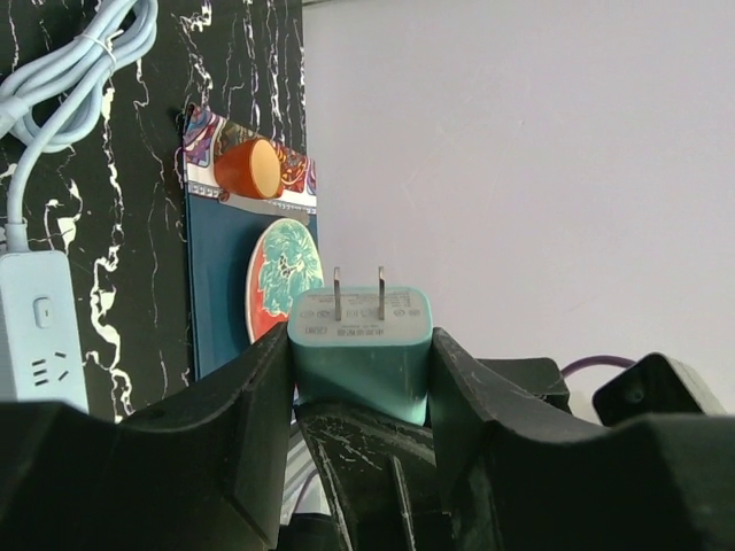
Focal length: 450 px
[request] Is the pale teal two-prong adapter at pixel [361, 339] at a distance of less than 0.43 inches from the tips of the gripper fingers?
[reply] no
